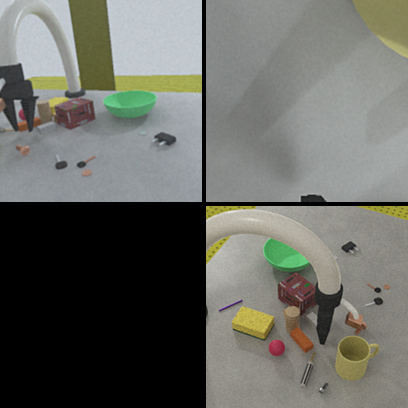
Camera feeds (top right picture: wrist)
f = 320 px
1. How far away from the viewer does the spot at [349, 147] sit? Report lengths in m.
Looks like 0.117 m.
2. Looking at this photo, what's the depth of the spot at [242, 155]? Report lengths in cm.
Estimated at 11.3 cm.
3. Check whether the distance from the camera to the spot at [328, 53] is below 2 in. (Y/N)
N
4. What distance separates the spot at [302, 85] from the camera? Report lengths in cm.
Somewhere near 10.8 cm.
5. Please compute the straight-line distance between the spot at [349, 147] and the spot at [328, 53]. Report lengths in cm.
Roughly 3.4 cm.
